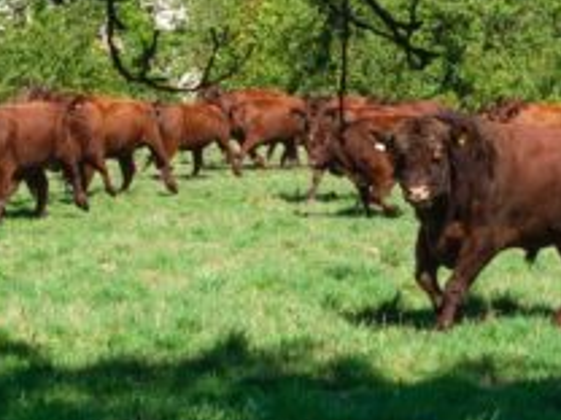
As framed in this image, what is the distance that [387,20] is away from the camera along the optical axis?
2399mm

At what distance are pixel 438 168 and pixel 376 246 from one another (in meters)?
5.81

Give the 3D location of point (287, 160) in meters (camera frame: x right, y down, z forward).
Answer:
(0.16, -1.12, 31.85)

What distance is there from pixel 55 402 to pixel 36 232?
9.04m

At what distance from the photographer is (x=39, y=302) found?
35.6 ft

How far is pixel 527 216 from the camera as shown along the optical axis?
1000cm

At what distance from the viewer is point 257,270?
12.9m

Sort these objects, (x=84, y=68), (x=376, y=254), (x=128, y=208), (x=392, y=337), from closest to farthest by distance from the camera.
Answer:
(x=392, y=337)
(x=376, y=254)
(x=128, y=208)
(x=84, y=68)

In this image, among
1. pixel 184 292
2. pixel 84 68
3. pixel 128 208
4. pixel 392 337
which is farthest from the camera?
pixel 84 68

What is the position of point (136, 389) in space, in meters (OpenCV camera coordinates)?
(-0.79, 0.99, 7.74)

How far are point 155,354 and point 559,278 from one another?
5.12 m

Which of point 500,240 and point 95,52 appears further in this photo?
point 95,52

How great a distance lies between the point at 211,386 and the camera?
785 centimetres

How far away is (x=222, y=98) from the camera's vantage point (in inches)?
1102

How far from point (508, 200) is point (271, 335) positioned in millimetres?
1936

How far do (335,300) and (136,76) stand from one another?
8.82 m

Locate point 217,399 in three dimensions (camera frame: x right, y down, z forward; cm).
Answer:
(-34, 101, 743)

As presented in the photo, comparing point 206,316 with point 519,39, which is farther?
point 519,39

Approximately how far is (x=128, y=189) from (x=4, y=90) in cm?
1682

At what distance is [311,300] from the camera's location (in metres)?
11.3

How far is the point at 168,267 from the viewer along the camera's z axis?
13.4 m

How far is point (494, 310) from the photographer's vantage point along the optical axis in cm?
1091

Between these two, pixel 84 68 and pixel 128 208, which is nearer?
pixel 128 208
